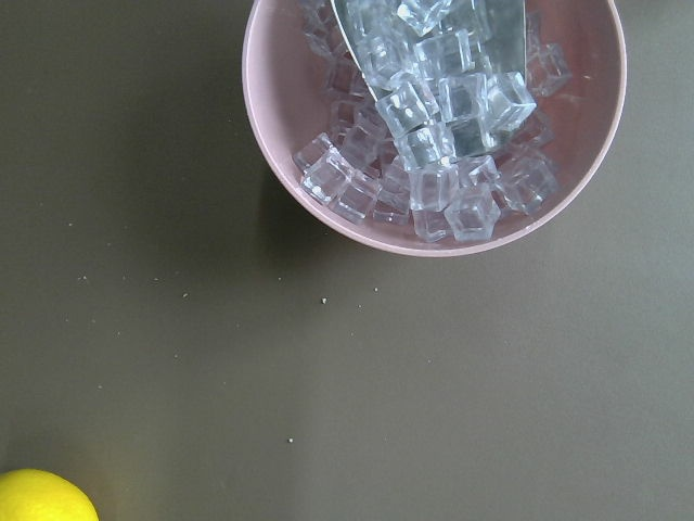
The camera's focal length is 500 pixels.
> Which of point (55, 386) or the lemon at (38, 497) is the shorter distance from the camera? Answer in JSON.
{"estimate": "lemon at (38, 497)"}
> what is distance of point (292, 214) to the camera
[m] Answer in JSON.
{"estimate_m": 0.358}
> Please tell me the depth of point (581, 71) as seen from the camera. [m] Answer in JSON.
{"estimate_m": 0.292}
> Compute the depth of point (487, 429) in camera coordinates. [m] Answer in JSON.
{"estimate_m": 0.348}
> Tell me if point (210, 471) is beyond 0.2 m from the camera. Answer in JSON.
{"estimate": true}
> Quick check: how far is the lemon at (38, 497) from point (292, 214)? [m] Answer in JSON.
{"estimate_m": 0.241}
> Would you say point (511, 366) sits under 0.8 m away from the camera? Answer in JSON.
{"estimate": true}
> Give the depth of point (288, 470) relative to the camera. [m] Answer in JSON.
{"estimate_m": 0.350}
